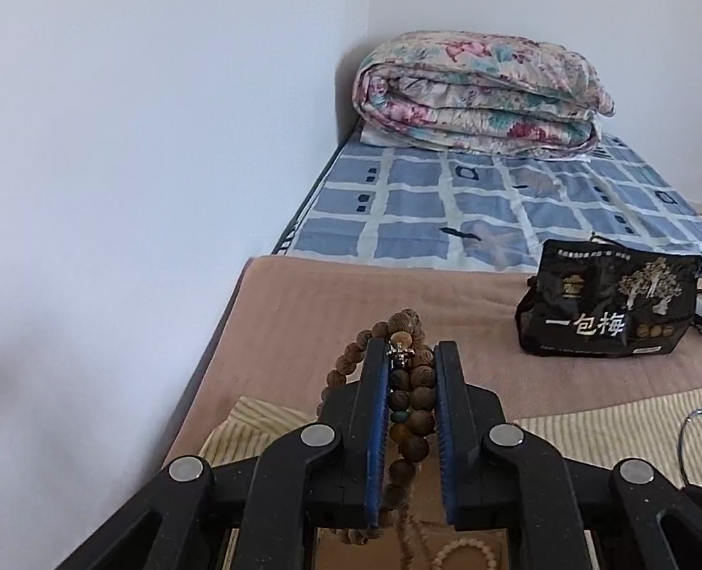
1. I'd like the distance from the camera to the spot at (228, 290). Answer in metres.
Approx. 0.577 m
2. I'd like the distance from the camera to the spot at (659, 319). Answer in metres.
Approx. 0.439 m
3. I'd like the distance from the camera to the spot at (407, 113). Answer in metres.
Approx. 1.070 m
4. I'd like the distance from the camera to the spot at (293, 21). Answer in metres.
Approx. 0.659 m
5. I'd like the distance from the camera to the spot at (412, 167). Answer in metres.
Approx. 1.031 m
